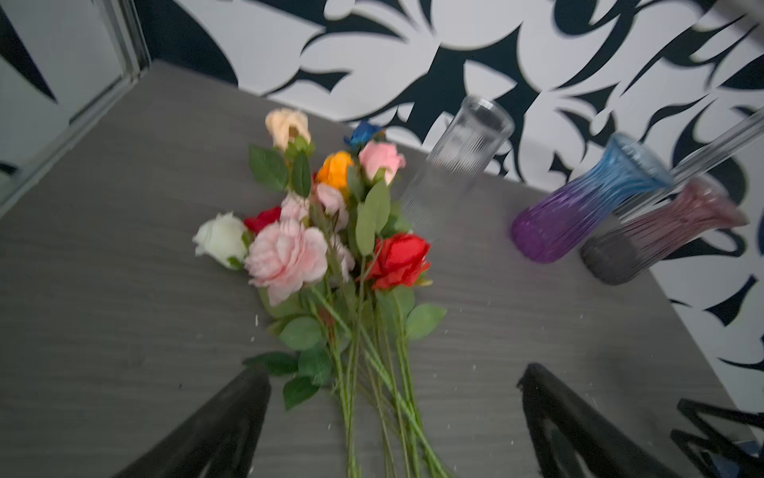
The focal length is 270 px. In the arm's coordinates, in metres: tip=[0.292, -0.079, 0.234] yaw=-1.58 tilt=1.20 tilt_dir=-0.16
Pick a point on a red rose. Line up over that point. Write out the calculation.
Red rose: pixel (399, 266)
Going straight down, the gripper lands at: (305, 439)
Error right in the image ≈ 0.062 m
Error up in the image ≈ 0.139 m
Image right, in the arm's axes = (cos(yaw), sin(yaw)) = (cos(-1.58), sin(-1.58)) = (-0.009, -1.000)
Image up, in the arm's axes = (-sin(yaw), cos(yaw)) = (1.000, -0.009)
Move = error right × image right + error up × image up = 0.062 × (-0.009, -1.000) + 0.139 × (1.000, -0.009) = (0.138, -0.063) m
Target = tip + move = (0.292, -0.079) + (0.138, -0.063) = (0.430, -0.142) m
Length of the move = √(0.138² + (-0.063)²) = 0.152 m
Lined up already (within 0.02 m)? 0.152 ≥ 0.02, so no
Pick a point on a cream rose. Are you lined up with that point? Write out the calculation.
Cream rose: pixel (219, 241)
Going straight down, the gripper lands at: (305, 439)
Error right in the image ≈ -0.124 m
Error up in the image ≈ 0.151 m
Image right, in the arm's axes = (cos(yaw), sin(yaw)) = (cos(-1.58), sin(-1.58)) = (-0.009, -1.000)
Image up, in the arm's axes = (-sin(yaw), cos(yaw)) = (1.000, -0.009)
Move = error right × image right + error up × image up = -0.124 × (-0.009, -1.000) + 0.151 × (1.000, -0.009) = (0.152, 0.123) m
Target = tip + move = (0.292, -0.079) + (0.152, 0.123) = (0.444, 0.044) m
Length of the move = √(0.152² + 0.123²) = 0.196 m
Lined up (within 0.02 m)? 0.196 ≥ 0.02, so no
